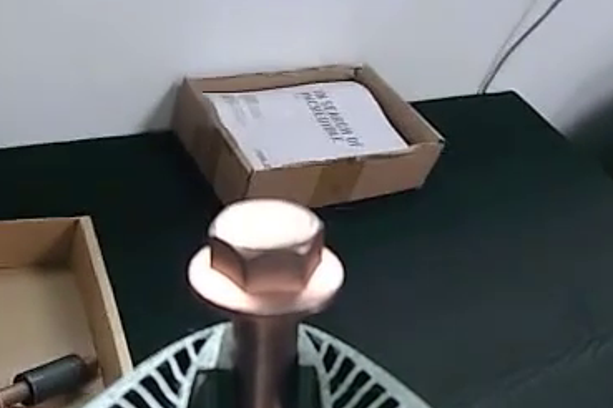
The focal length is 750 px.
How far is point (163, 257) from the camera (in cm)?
52.6
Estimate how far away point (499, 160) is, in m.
0.83
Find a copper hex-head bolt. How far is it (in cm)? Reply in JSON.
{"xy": [266, 271], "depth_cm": 10.8}
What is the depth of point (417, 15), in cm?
70.1
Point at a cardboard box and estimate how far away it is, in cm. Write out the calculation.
Location: (362, 176)
Edges: (187, 148), (430, 126)
Span in pixels = √((430 - 187)² + (148 - 126)²) = 244 px
Real span ≈ 21.8 cm
Depth = focal length · real span / span in pixels = 750 · 21.8 / 244 = 67.0 cm
